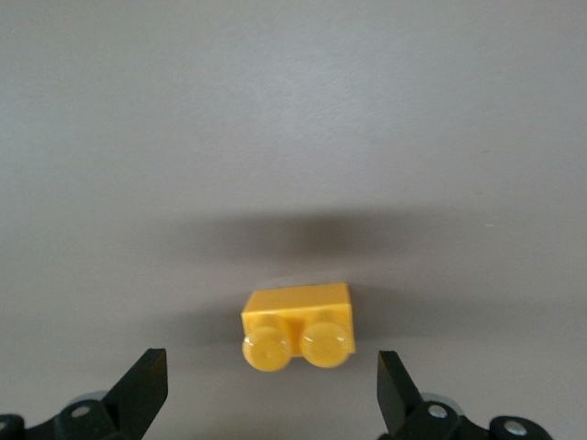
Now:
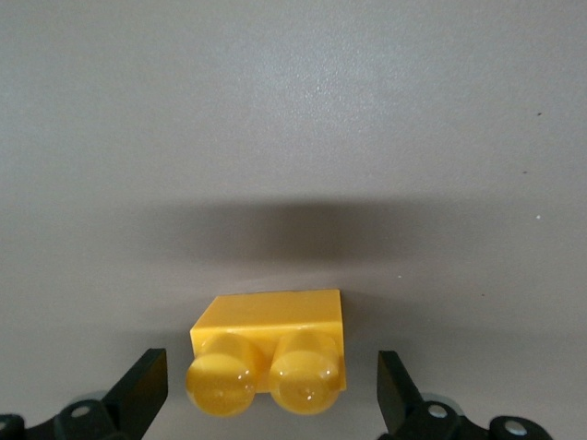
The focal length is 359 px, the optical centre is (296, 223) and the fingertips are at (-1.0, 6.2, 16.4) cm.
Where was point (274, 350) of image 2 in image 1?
[302, 325]
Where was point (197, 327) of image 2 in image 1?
[245, 312]
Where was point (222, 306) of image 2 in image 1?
[261, 297]
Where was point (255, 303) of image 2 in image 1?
[285, 294]
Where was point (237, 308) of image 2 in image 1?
[272, 298]
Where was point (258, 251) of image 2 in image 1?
[284, 255]
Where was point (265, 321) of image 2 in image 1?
[294, 305]
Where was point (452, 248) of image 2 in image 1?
[434, 247]
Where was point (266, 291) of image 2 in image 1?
[292, 286]
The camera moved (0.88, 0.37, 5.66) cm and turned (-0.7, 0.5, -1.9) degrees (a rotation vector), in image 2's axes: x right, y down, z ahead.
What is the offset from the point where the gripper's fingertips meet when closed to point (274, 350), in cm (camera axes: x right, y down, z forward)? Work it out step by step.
Match in image 1: (302, 325)
Lens distortion: small
Without the rotation = (302, 325) rotated by (0.7, -0.5, 1.9) degrees = (296, 320)
Disparity in y = 320 − 350 = -30 px
Pixels from centre = 320 − 223 = 97 px
Depth = (focal length × move down − pixels from centre × move ahead) / disparity = (359 × 0.37 − 97 × 5.66) / (-30) = (132.83 − 549.02) / (-30) = -416.19 / (-30) = 13.9 cm
Right of the camera = (x − centre x) × depth / focal length = (274 − 296) × 13.9 / 359 = -0.9 cm
Down from the camera = (y − centre y) × depth / focal length = (350 − 223) × 13.9 / 359 = 4.9 cm
Offset = (right, down, depth) − fingertips = (-0.9, 4.9, 13.9) − (-1.0, 6.2, 16.4) = (0.1, -1.3, -2.5) cm
Would the fingertips close on that exact spot? maybe
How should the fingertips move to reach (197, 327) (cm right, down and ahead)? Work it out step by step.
Match in image 1: (245, 312)
Lens distortion: small
Without the rotation = (245, 312) rotated by (0.7, -0.5, 1.9) degrees = (239, 306)
Disparity in x = 239 − 197 = 42 px
Pixels from centre = 239 − 296 = -57 px
Depth = (focal length × move right − pixels from centre × move ahead) / disparity = (359 × 0.88 − (-57) × 5.66) / 42 = (315.92 − (-322.62)) / 42 = 638.54 / 42 = 15.2 cm
Right of the camera = (x − centre x) × depth / focal length = (197 − 296) × 15.2 / 359 = -4.2 cm
Down from the camera = (y − centre y) × depth / focal length = (327 − 223) × 15.2 / 359 = 4.4 cm
Offset = (right, down, depth) − fingertips = (-4.2, 4.4, 15.2) − (-1.0, 6.2, 16.4) = (-3.2, -1.8, -1.2) cm
Would the fingertips close on that exact spot? no
